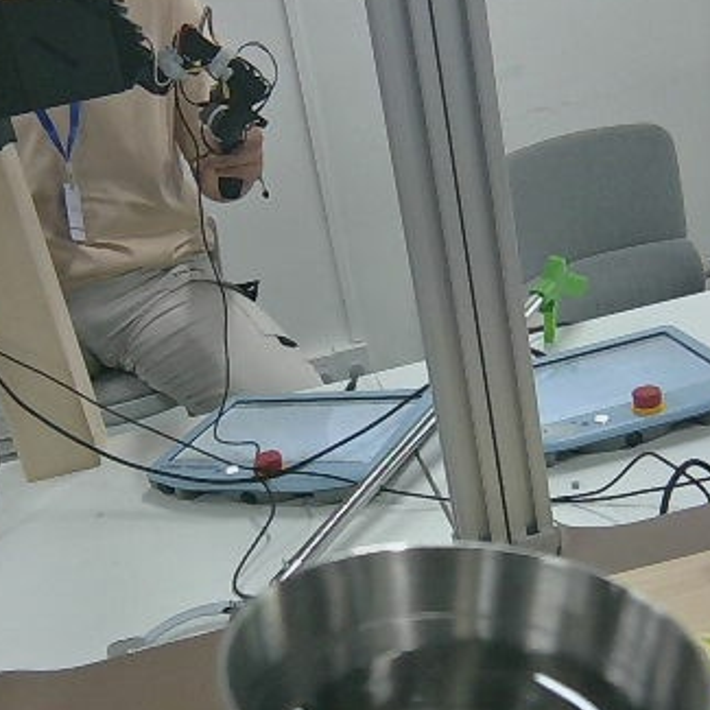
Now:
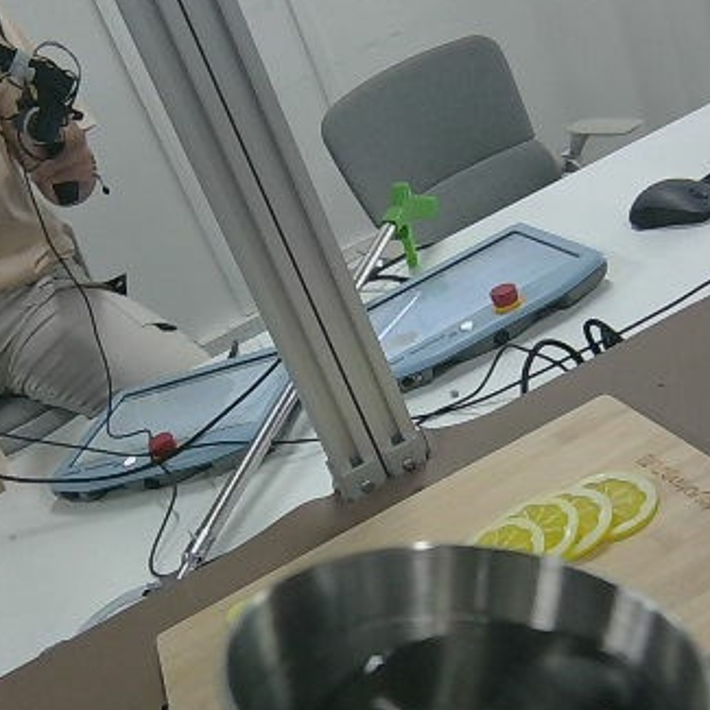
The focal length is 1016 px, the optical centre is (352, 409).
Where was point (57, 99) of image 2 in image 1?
[247, 102]
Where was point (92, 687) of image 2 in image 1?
[172, 704]
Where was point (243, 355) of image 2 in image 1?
[362, 390]
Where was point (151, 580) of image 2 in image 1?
[234, 597]
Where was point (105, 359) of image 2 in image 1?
[228, 360]
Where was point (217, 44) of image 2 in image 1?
[461, 98]
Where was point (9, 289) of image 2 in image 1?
[145, 269]
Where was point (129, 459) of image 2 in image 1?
[232, 468]
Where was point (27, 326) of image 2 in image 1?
[154, 308]
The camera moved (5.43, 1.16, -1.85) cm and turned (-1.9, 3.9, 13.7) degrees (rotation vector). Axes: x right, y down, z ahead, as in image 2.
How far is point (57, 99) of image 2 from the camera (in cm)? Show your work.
Match in image 1: (247, 102)
Lens distortion: small
Without the rotation = (247, 102) rotated by (1.9, -3.9, -13.7) degrees = (100, 104)
Shift in x = 100 - 57 = 43 px
Pixels from centre = 100 - 352 = -252 px
Depth = (focal length * move right - pixels from centre * move ahead) / shift = (1016 * 5.43 - (-252) * (-1.85)) / 43 = (5516.88 - 466.2) / 43 = 5050.68 / 43 = 117.5 cm
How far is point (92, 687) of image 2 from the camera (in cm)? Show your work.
Match in image 1: (172, 704)
Lens distortion: small
Without the rotation = (172, 704) rotated by (1.9, -3.9, -13.7) degrees = (174, 714)
Shift in x = 174 - 92 = 82 px
Pixels from centre = 174 - 352 = -178 px
Depth = (focal length * move right - pixels from centre * move ahead) / shift = (1016 * 5.43 - (-178) * (-1.85)) / 82 = (5516.88 - 329.3) / 82 = 5187.58 / 82 = 63.3 cm
